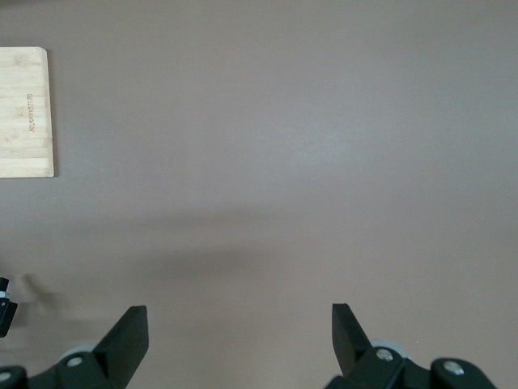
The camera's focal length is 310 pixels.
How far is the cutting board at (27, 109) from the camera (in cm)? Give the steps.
Physical size: about 23.8 cm
Endpoints: (27, 47), (27, 177)
Size in the image = 177 - 47 = 130 px
Distance = focal length * physical size / size in the image = 310 * 23.8 / 130 = 56.8 cm
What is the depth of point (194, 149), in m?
0.592
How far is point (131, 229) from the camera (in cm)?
60.5
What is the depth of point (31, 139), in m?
0.582
